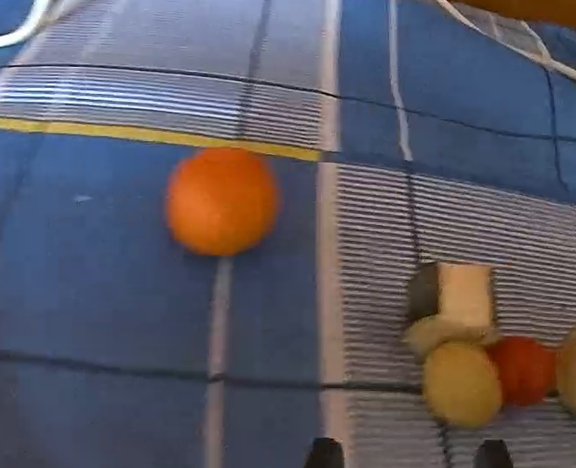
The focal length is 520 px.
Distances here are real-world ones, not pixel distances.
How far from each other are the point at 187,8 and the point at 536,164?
8.76 inches

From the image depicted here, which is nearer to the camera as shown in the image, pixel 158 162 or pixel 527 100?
pixel 158 162

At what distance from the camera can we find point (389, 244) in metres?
0.205

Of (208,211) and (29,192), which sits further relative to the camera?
(29,192)

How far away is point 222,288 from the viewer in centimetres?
18.1

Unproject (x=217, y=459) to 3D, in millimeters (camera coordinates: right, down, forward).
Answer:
(-23, 65, 143)

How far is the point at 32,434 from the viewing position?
138 mm

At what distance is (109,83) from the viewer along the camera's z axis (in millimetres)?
240

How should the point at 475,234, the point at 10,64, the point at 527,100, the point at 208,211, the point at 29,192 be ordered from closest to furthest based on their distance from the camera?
the point at 208,211 → the point at 29,192 → the point at 475,234 → the point at 10,64 → the point at 527,100

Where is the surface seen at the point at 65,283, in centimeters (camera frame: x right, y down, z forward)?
(-8.0, 1.5, 17.2)

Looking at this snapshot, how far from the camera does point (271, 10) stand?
301 mm

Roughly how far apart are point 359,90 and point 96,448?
0.208 m

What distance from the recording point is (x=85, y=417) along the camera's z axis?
14.4 cm

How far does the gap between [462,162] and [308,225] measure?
91 millimetres

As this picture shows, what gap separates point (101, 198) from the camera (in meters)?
0.197

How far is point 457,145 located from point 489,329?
0.124 meters

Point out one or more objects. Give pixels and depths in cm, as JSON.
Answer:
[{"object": "bed cover", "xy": [72, 320], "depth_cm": 16.4}]

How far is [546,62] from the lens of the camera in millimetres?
319
